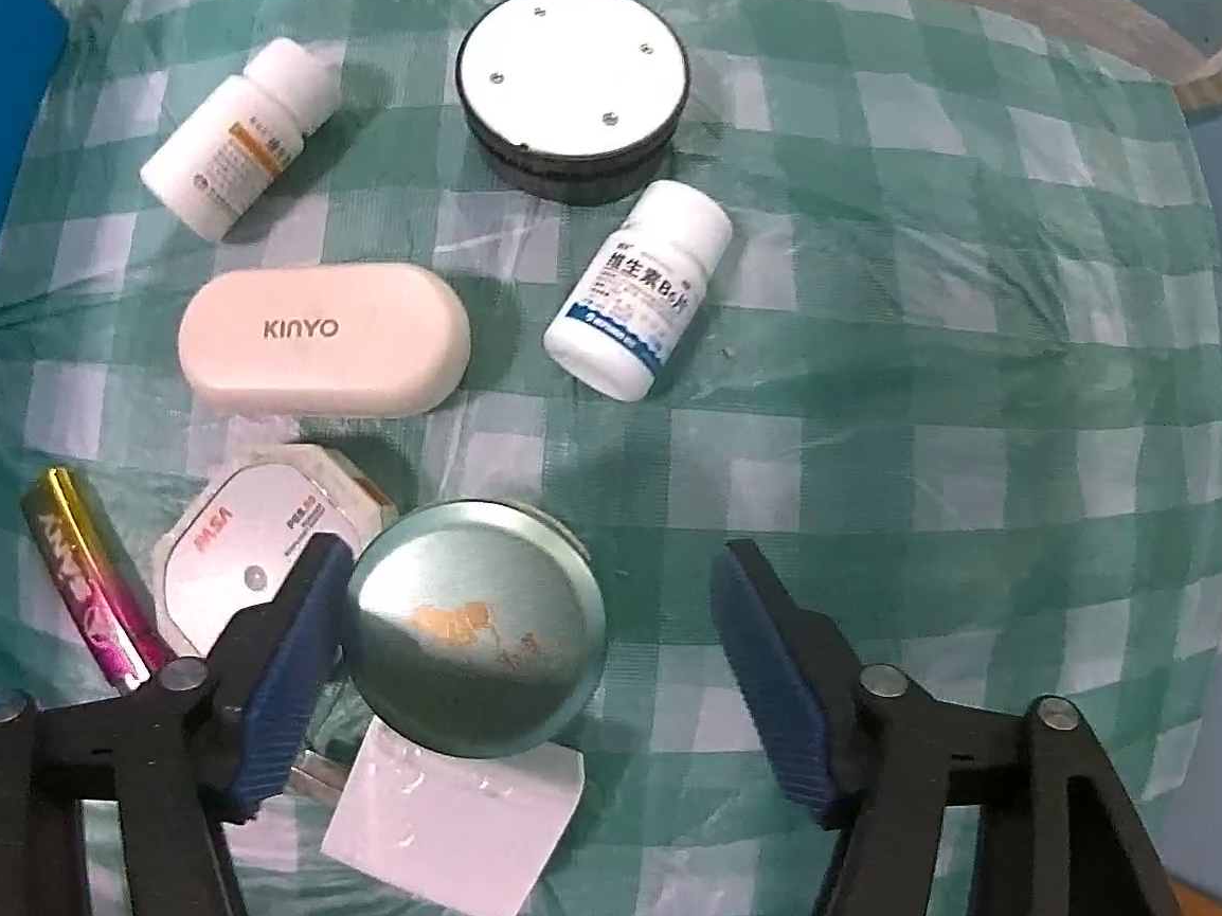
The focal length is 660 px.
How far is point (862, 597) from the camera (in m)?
0.152
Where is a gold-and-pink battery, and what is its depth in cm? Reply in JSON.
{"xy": [94, 582], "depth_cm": 15.2}
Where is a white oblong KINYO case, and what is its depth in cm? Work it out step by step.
Position in the image: (327, 339)
Opposite edges: (324, 265), (324, 416)
Apparent size = 416 - 265 = 151 px
Actual size ≈ 3.6 cm
Distance from the camera = focal length · actual size / apparent size = 660 · 3.6 / 151 = 15.7 cm
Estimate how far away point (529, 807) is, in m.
0.123
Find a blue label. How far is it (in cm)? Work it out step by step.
Position in the image: (640, 291)
Opposite edges: (594, 257), (693, 321)
Apparent size = √((693 - 594)² + (321 - 257)²) = 118 px
Actual size ≈ 2.7 cm
Distance from the camera = focal length · actual size / apparent size = 660 · 2.7 / 118 = 15.1 cm
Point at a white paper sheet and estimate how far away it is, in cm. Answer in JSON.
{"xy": [454, 826], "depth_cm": 12.2}
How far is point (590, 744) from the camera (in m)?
0.150
